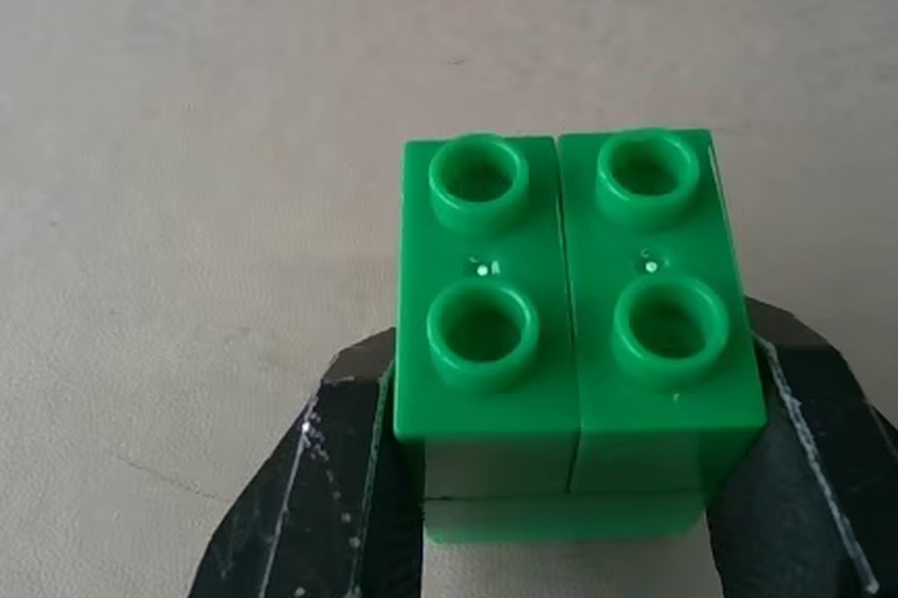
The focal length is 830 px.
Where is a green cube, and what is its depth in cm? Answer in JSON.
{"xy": [486, 367], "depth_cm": 7.0}
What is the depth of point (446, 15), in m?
0.147
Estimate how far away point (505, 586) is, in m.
0.092
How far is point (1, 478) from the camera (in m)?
0.107
